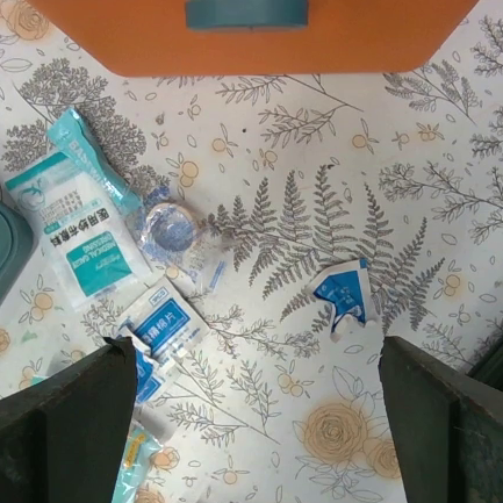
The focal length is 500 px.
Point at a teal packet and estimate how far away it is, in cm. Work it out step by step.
Pixel: (69, 134)
Opposite edges: (58, 118), (134, 213)
Size in the image = √((134 − 58)² + (213 − 118)²) = 122 px
Actual size ≈ 7.5 cm
Depth = focal length × actual size ÷ size in the image = 500 × 7.5 ÷ 122 = 30.7 cm
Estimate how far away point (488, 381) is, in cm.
28.9
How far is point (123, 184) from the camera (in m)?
0.32
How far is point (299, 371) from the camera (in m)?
0.33
